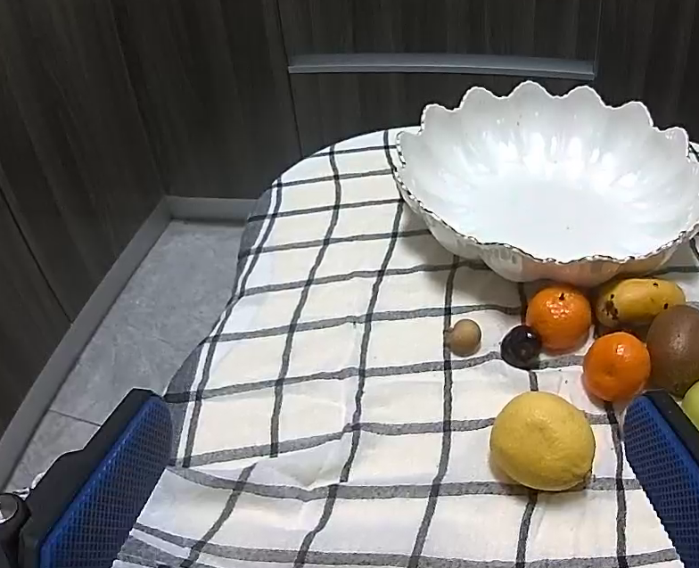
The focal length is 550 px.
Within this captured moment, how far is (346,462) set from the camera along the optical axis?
0.333 m

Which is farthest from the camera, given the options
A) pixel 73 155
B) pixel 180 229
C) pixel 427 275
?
pixel 180 229

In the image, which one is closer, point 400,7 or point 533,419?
point 533,419

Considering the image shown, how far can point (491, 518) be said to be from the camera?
292 mm

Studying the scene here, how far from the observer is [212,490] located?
1.064 feet

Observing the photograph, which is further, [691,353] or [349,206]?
[349,206]

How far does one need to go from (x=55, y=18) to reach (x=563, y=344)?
3.329 feet

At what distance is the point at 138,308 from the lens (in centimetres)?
118.6

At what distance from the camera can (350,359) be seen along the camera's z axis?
0.398 m

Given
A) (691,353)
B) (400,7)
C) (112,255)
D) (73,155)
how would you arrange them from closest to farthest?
(691,353), (400,7), (73,155), (112,255)

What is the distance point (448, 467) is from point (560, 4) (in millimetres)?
834

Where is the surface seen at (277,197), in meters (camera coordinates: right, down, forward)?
(-0.076, -0.089, 0.566)

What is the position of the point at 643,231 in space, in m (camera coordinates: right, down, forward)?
(0.266, -0.044, 0.447)

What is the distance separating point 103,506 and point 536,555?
0.265m

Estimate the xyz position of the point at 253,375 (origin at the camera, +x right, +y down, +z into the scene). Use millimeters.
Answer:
(-70, 67, 395)

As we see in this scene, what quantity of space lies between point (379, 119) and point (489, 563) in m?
0.928

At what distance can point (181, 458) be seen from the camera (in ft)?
1.138

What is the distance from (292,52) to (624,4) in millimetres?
634

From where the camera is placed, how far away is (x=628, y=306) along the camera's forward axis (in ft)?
1.168

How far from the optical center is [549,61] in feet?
2.949

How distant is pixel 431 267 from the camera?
1.520 ft

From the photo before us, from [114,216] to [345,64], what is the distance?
0.608m

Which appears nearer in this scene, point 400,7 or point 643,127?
point 643,127
